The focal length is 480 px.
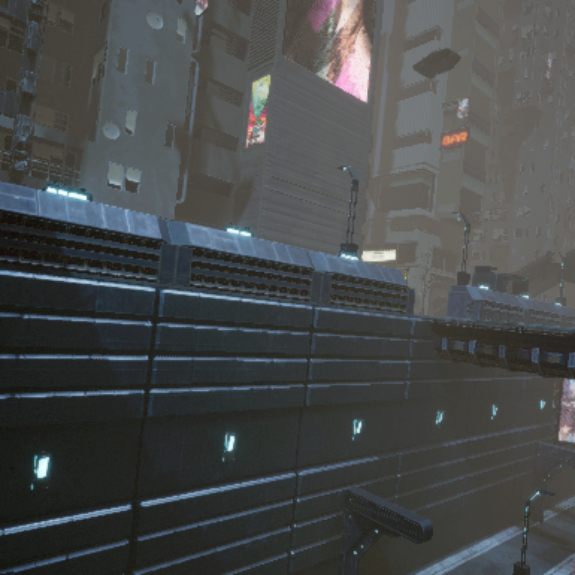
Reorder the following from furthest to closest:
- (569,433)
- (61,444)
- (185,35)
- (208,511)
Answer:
1. (569,433)
2. (185,35)
3. (208,511)
4. (61,444)

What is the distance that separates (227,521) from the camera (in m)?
15.1

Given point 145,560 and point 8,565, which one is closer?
point 8,565

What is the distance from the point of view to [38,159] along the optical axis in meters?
23.8

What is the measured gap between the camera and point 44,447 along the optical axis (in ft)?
38.7

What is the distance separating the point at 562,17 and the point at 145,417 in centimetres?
7686

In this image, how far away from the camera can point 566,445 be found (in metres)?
33.7

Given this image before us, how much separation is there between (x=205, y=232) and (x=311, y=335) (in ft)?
17.5

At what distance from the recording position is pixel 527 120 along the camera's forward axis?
6652cm

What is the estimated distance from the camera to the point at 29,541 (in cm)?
1142

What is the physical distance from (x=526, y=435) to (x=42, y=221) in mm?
29079

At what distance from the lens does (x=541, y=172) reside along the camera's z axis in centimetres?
6426

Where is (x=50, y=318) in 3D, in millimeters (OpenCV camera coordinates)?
(-5714, 777, 11647)

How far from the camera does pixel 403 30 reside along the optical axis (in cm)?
5899

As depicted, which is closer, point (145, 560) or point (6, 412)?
point (6, 412)

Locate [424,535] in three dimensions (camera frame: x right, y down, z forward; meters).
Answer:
(4.65, 8.40, 15.79)

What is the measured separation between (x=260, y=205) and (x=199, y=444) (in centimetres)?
1760

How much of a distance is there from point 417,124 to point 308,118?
94.6 feet

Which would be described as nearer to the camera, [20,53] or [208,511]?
[208,511]

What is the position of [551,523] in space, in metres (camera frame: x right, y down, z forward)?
(16.76, 14.98, 29.41)

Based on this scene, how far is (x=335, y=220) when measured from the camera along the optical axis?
33.5 metres

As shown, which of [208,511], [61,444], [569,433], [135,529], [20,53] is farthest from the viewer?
[569,433]

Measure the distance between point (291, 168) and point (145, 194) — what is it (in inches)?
377
